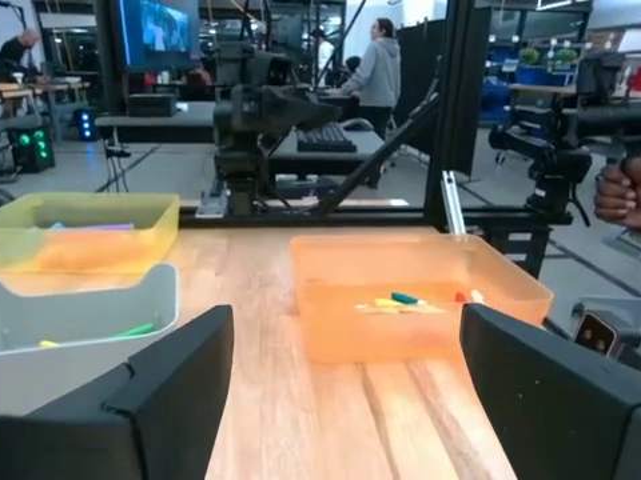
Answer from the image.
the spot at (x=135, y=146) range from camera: 113 cm.
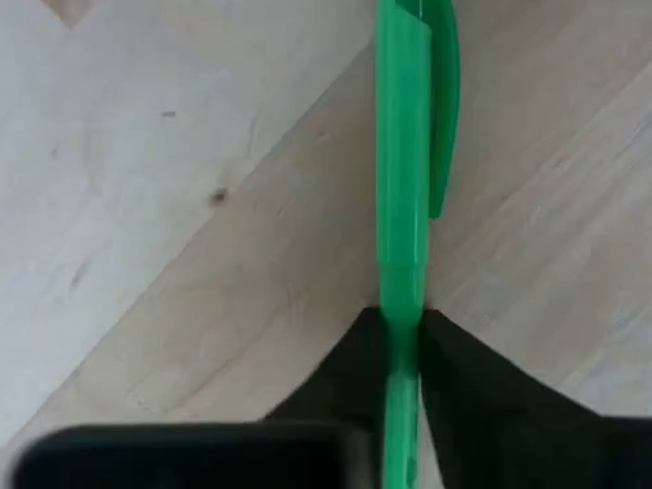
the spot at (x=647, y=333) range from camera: 9 cm.
